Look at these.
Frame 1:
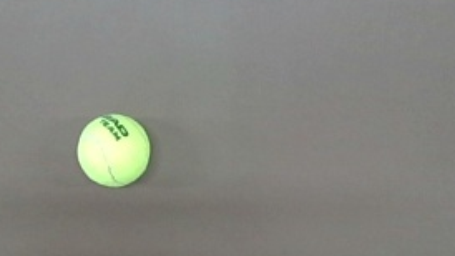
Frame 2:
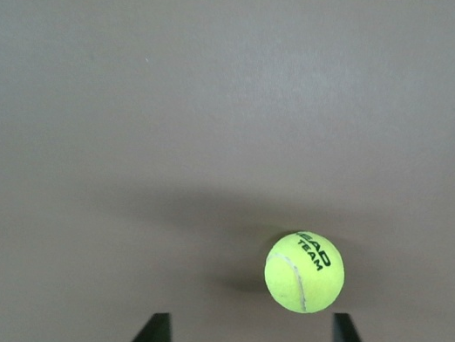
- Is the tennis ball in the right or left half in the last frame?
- right
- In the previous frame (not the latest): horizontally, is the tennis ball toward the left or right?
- left
